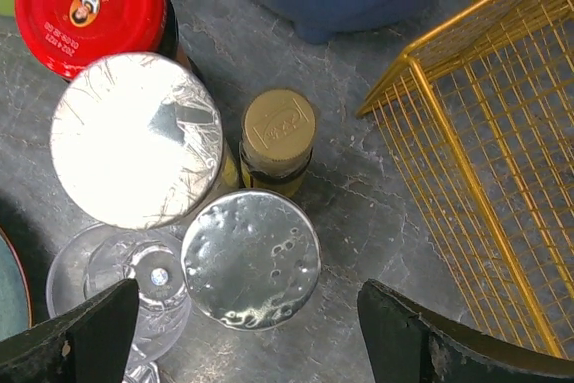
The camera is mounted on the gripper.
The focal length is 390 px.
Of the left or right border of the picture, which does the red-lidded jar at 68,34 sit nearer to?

left

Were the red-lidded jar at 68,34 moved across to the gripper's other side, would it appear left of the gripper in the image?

no

